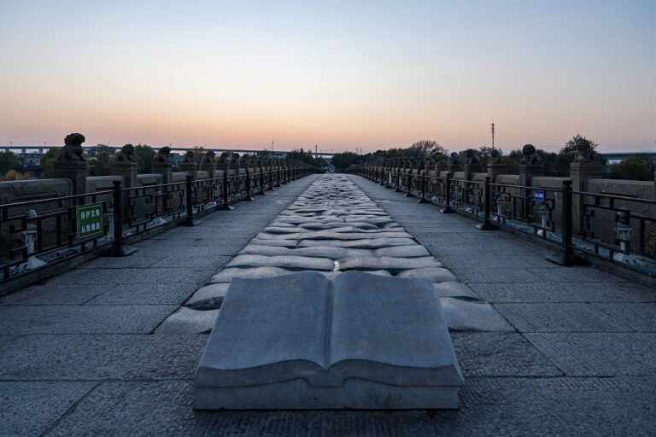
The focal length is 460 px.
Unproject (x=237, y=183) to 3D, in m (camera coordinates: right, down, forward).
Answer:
(-3.63, -1.39, 18.55)

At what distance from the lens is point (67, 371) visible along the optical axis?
2953 millimetres

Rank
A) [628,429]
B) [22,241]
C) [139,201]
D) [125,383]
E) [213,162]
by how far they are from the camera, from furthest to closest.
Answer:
[213,162], [139,201], [22,241], [125,383], [628,429]

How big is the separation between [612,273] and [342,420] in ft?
16.1

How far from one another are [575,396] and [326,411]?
1407mm

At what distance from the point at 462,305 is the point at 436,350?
78.1 inches

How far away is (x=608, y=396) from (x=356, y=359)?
149cm

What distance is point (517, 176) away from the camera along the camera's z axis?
44.4 ft

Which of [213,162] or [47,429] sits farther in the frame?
[213,162]

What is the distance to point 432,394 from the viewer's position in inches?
94.3

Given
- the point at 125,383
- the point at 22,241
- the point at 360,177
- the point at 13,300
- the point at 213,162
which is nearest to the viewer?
the point at 125,383

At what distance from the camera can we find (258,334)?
8.29ft

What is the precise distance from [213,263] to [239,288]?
12.3ft

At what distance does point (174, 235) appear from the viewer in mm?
9344

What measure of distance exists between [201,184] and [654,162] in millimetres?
13303

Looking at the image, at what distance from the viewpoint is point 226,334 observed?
2545 millimetres

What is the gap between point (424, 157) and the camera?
25.0 meters

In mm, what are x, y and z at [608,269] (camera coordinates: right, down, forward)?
(3564, 645, 5848)

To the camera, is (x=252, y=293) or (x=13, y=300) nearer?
(x=252, y=293)

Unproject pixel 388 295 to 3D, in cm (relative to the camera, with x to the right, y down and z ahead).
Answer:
(37, 47, 281)

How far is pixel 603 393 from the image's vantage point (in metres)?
2.62

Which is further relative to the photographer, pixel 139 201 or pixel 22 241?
pixel 139 201

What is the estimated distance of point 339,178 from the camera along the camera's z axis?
4972 cm
